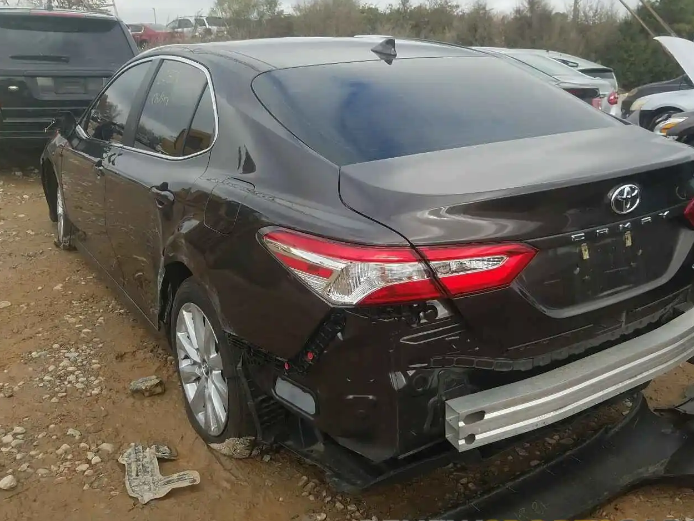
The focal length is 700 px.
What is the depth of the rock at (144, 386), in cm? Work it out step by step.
Edge pixels: (129, 390), (164, 383)
Physical span: about 17.7 cm
Span in pixels = sqrt((164 - 129)^2 + (390 - 383)^2) = 36 px
Depth = focal length * physical span / span in pixels = 700 * 17.7 / 36 = 344.2 cm
